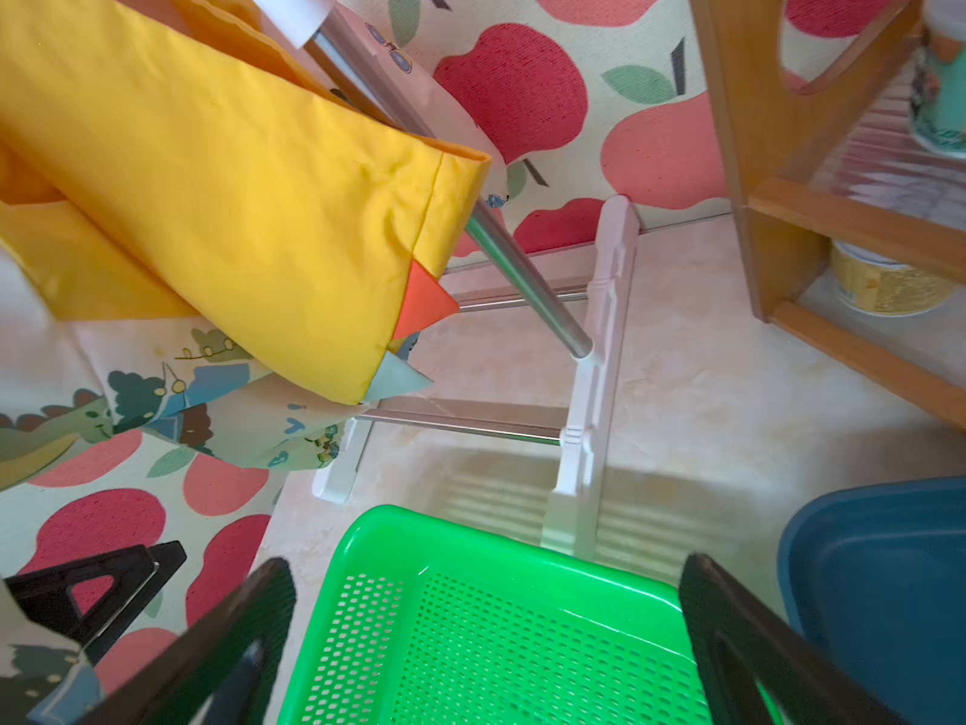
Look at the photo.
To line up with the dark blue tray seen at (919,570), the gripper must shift right.
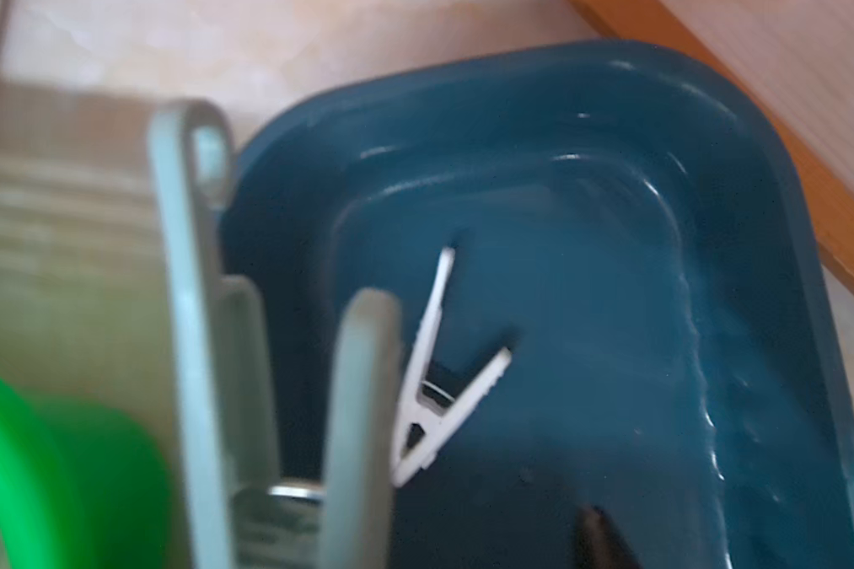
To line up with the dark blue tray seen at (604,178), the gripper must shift right.
